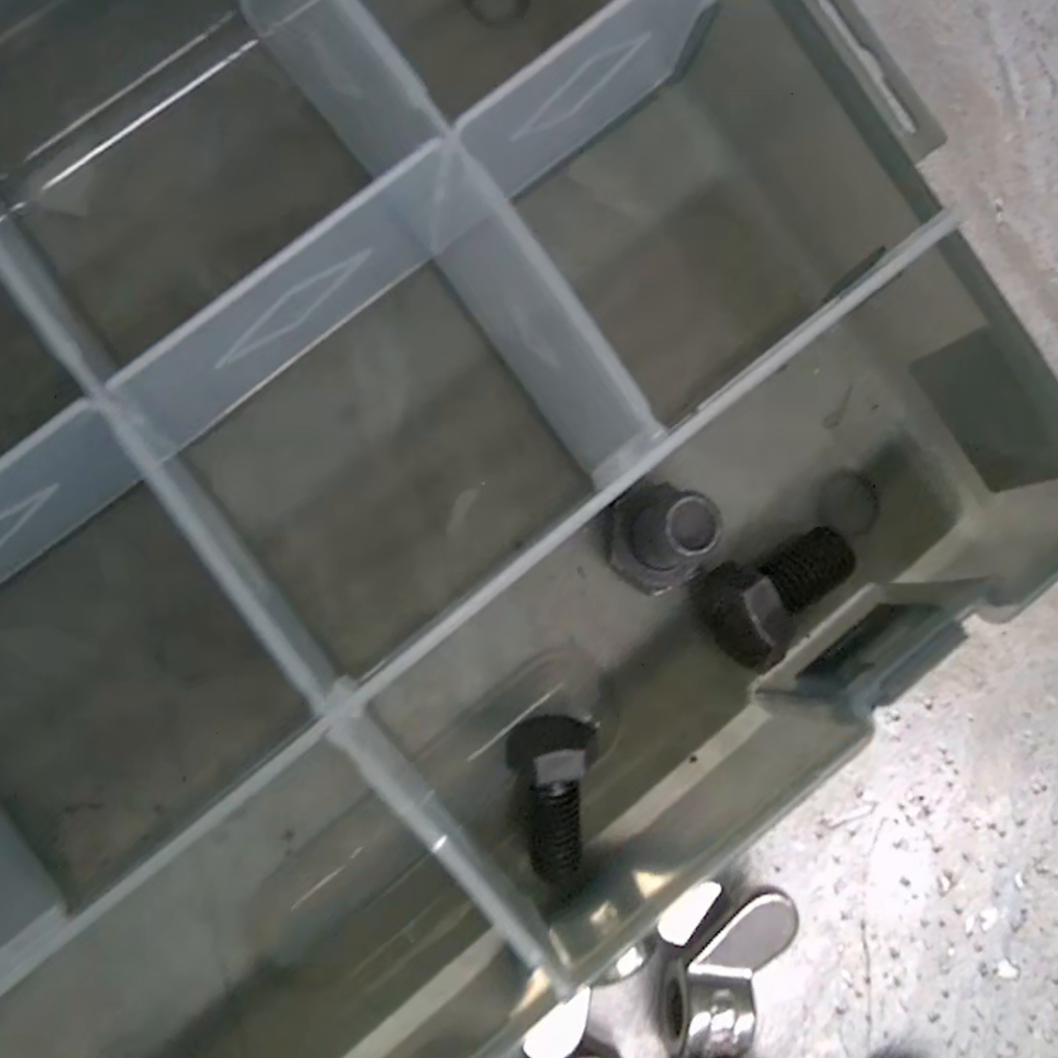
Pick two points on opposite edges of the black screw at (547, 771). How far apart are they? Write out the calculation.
Real size ~ 3.4 cm
Edges: (537, 875), (554, 715)
Size in the image = sqrt((554 - 537)**2 + (875 - 715)**2) = 161 px
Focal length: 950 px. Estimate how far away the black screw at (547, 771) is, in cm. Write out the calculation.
Depth = focal length * real size / size in the image = 950 * 3.4 / 161 = 20.1 cm
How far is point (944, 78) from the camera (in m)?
0.239
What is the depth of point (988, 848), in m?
0.233
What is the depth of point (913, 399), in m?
0.225
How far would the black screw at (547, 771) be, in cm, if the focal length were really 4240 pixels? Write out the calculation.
Depth = focal length * real size / size in the image = 4240 * 3.4 / 161 = 89.5 cm
